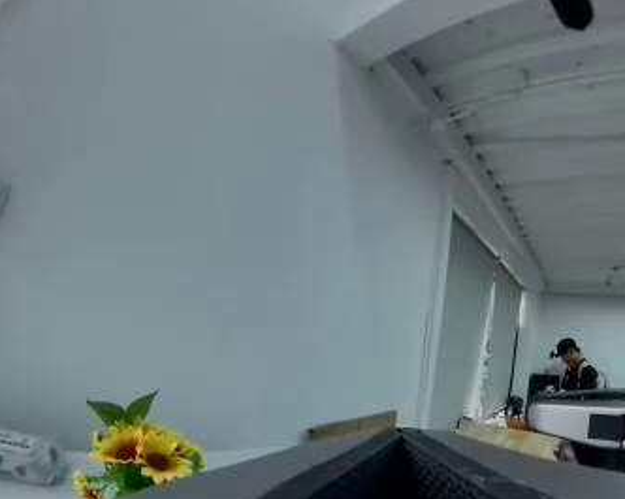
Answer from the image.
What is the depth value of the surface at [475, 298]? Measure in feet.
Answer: Close to 8.3 feet.
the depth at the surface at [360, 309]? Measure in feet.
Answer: That's 4.1 feet.
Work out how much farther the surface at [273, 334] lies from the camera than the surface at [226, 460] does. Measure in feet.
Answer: Roughly 1.2 feet farther from the camera.
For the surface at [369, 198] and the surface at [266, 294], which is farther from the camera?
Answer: That would be the surface at [369, 198].
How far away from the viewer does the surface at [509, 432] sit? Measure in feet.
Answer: The surface at [509, 432] sits about 5.0 feet away.
